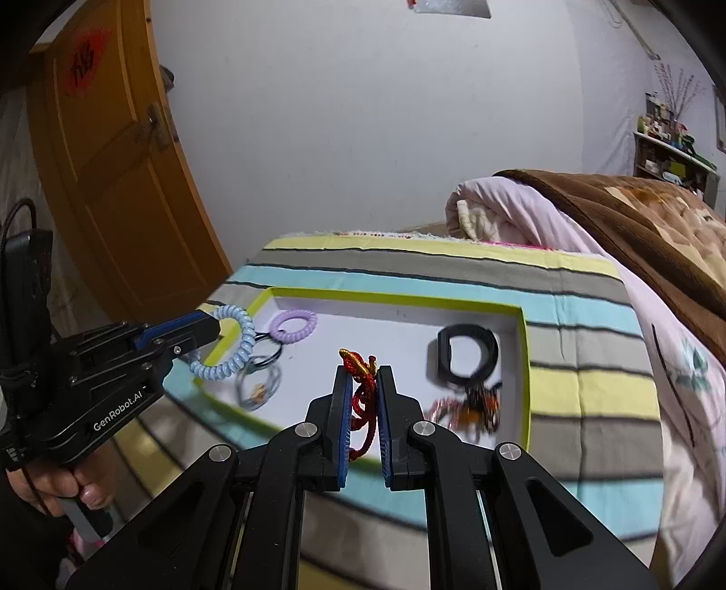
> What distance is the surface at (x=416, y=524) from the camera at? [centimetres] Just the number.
14
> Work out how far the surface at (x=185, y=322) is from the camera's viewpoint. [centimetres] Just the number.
16
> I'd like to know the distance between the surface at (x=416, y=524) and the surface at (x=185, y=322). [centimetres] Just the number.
21
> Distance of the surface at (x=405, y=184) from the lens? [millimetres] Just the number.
1216
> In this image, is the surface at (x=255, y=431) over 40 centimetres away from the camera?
no
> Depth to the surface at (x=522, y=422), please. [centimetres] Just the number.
15
